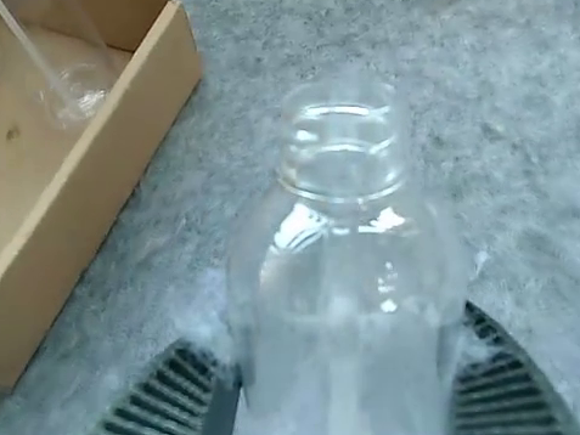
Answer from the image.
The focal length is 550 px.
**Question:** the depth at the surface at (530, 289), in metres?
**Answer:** 0.188

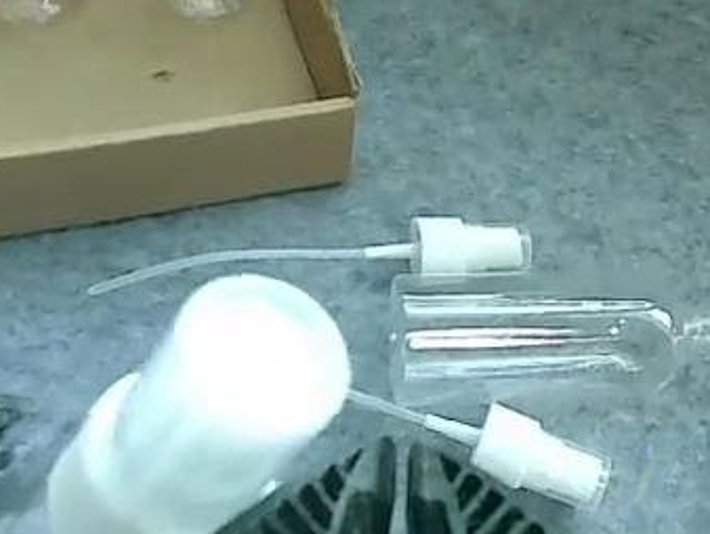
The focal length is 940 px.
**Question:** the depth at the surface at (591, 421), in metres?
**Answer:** 0.303

